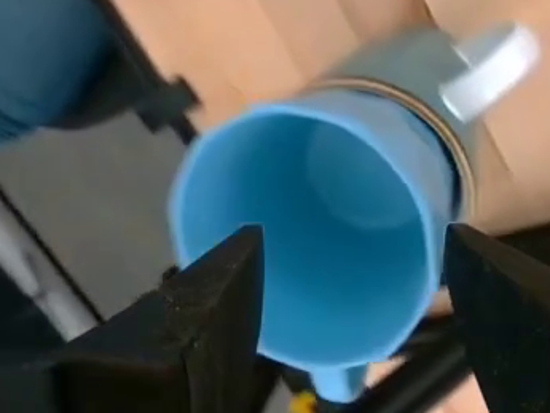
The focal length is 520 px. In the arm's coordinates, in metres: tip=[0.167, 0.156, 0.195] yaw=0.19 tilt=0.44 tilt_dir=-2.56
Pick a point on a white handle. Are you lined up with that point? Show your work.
White handle: at (493, 62)
Where the gripper would land: (454, 74)
Error right in the picture ≈ 0.014 m
Error up in the picture ≈ 0.008 m
Picture right, in the arm's axes = (cos(yaw), sin(yaw)) = (cos(0.19), sin(0.19)) = (0.982, 0.189)
Picture up, in the arm's axes = (-sin(yaw), cos(yaw)) = (-0.189, 0.982)
Move = error right × picture right + error up × picture up = 0.014 × (0.982, 0.189) + 0.008 × (-0.189, 0.982) = (0.012, 0.011) m
Goal = tip + move = (0.167, 0.156) + (0.012, 0.011) = (0.179, 0.167) m
Distance to move = √(0.012² + 0.011²) = 0.016 m
Lined up (within 0.02 m)? 0.016 < 0.02, so yes
